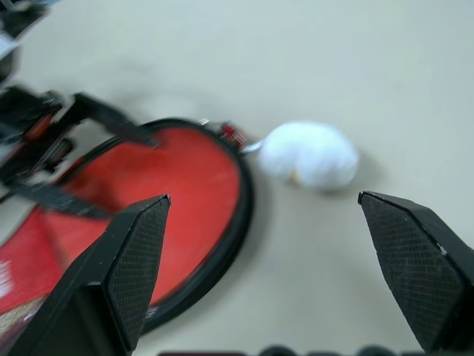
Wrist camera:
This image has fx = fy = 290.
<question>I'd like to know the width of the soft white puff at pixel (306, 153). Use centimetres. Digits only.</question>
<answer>4.5</answer>
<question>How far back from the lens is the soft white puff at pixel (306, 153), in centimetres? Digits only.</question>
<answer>18.4</answer>
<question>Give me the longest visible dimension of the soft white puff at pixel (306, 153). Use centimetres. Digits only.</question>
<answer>6.5</answer>
